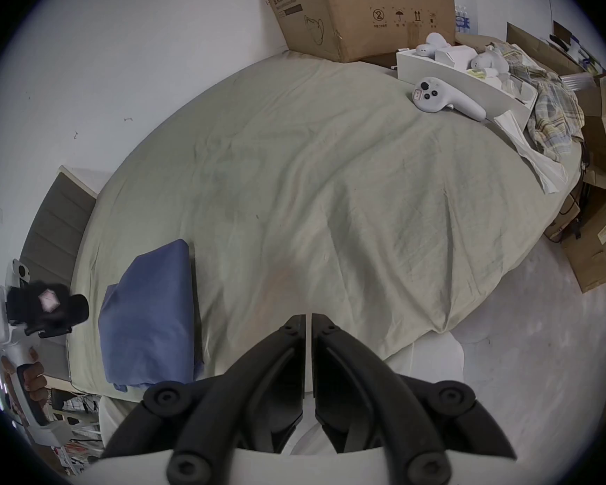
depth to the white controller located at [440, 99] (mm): 210
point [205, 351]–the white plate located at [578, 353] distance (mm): White plate not visible.
